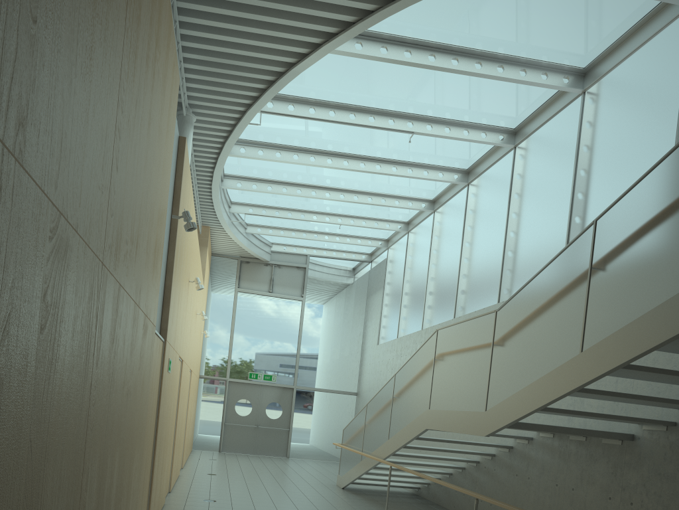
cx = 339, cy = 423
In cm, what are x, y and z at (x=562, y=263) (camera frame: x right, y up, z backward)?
(179, 128, -453)

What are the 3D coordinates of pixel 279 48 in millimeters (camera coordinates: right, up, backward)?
(-643, 4018, -6033)

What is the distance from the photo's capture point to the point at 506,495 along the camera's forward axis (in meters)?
8.03

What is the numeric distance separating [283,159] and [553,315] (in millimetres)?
6931

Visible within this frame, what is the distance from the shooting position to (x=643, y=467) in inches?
218

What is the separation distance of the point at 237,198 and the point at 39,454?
1193 centimetres

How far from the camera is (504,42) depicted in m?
6.58

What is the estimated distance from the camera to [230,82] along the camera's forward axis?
22.1 feet

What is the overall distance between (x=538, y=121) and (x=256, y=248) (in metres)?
9.05

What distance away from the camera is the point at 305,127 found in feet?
29.4

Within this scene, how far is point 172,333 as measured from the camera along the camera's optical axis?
6.36m

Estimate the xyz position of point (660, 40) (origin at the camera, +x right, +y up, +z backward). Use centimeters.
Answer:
(338, 404, -594)

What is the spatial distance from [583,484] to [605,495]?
1.26 feet

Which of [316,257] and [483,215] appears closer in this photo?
[483,215]

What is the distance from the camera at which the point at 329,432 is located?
673 inches

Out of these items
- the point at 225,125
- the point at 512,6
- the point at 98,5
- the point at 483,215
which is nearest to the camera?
the point at 98,5

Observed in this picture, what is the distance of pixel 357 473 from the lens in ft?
33.1

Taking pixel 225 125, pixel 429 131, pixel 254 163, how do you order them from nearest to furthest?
1. pixel 225 125
2. pixel 429 131
3. pixel 254 163

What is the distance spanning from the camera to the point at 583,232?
4295 mm

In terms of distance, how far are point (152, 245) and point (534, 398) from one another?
3.23 meters

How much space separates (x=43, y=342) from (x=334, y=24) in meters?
5.43

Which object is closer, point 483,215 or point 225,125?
point 225,125
